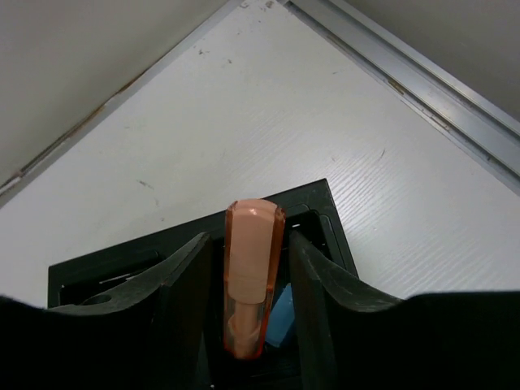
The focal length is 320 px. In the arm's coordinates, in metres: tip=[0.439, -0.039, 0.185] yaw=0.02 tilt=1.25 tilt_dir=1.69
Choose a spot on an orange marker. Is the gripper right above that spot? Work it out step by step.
Orange marker: pixel (254, 272)
Spot straight below the gripper: (250, 238)
Offset right in the picture: about 0.002 m
Offset up in the picture: about -0.016 m
Picture right, in the arm's axes = (cos(yaw), sin(yaw)) = (cos(0.02), sin(0.02)) = (1.000, 0.020)
Picture up, in the arm's axes = (-sin(yaw), cos(yaw)) = (-0.020, 1.000)
Move = offset right * picture right + offset up * picture up = 0.002 * (1.000, 0.020) + (-0.016) * (-0.020, 1.000) = (0.002, -0.016) m
Goal = tip + move = (0.439, -0.039) + (0.002, -0.016) = (0.441, -0.055) m
Length of the move = sqrt(0.002^2 + (-0.016)^2) = 0.016 m
Lined up (within 0.02 m)? 0.016 < 0.02, so yes
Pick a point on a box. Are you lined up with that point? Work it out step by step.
Box: pixel (122, 263)
Spot straight below the gripper: (250, 238)
Offset right in the picture: about -0.088 m
Offset up in the picture: about -0.004 m
Picture right, in the arm's axes = (cos(yaw), sin(yaw)) = (cos(0.02), sin(0.02)) = (1.000, 0.020)
Picture up, in the arm's axes = (-sin(yaw), cos(yaw)) = (-0.020, 1.000)
Move = offset right * picture right + offset up * picture up = -0.088 * (1.000, 0.020) + (-0.004) * (-0.020, 1.000) = (-0.088, -0.006) m
Goal = tip + move = (0.439, -0.039) + (-0.088, -0.006) = (0.351, -0.045) m
Length of the move = sqrt((-0.088)^2 + (-0.006)^2) = 0.088 m
Lined up (within 0.02 m)? 0.088 >= 0.02, so no
